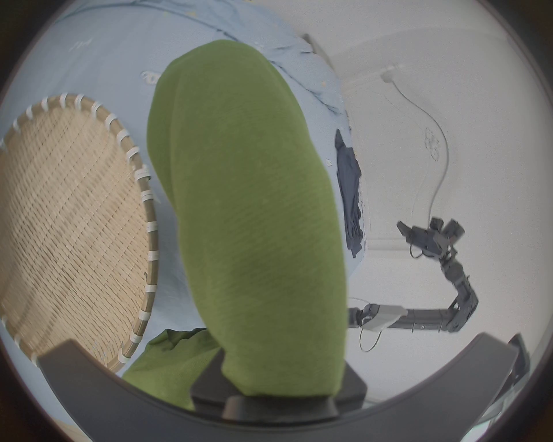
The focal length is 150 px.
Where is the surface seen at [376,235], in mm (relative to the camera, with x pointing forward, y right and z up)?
(939, 713, -102)

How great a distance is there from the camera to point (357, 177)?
0.899 m

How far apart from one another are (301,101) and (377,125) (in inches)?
30.33

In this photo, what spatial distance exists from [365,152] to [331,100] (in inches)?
19.53

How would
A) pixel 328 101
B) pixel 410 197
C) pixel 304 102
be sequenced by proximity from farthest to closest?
pixel 410 197
pixel 328 101
pixel 304 102

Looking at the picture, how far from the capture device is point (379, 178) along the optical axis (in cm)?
89.0

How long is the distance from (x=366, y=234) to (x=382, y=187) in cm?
35.3

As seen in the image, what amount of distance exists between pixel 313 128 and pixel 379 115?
78.8cm

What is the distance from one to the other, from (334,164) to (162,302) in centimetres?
73.1

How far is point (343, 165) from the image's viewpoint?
0.681 meters

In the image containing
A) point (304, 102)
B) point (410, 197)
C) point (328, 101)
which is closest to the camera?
point (304, 102)

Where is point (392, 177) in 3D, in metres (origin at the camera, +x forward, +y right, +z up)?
(0.827, 0.780, 0.295)

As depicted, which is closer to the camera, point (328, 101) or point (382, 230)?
point (328, 101)

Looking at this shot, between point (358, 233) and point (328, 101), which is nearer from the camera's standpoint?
point (328, 101)

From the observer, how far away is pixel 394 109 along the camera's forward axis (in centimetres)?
72.0

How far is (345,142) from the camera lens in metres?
0.802

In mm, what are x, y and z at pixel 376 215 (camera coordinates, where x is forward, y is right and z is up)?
(931, 705, 43)

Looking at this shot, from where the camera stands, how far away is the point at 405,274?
0.795 metres

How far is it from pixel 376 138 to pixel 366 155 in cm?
14.8

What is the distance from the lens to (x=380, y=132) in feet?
2.709

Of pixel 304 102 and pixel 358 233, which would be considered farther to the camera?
pixel 358 233

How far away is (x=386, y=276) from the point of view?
0.891m

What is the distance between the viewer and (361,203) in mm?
959
